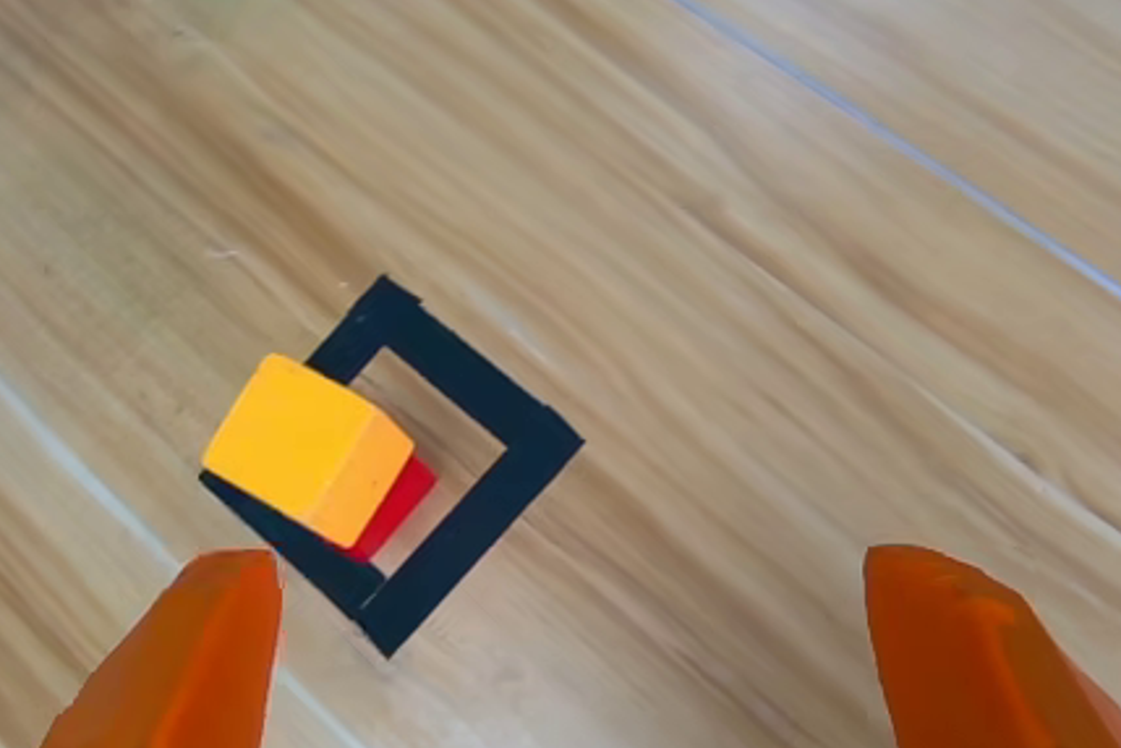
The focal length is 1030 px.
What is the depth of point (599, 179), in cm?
37.9
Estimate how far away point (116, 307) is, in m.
0.40
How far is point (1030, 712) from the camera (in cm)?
10.5
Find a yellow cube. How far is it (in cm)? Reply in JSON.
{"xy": [304, 440], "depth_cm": 28.7}
